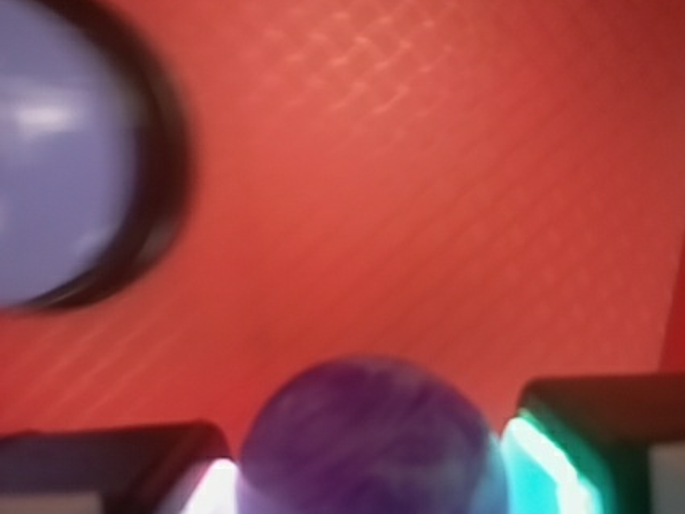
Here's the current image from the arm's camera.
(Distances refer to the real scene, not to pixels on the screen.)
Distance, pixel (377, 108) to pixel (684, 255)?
It's about 10.7 cm.
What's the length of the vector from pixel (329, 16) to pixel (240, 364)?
Straight line: 10.2 cm.
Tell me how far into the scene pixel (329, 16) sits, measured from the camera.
That's 14.2 cm.
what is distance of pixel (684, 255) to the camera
Maybe 15.9 cm.
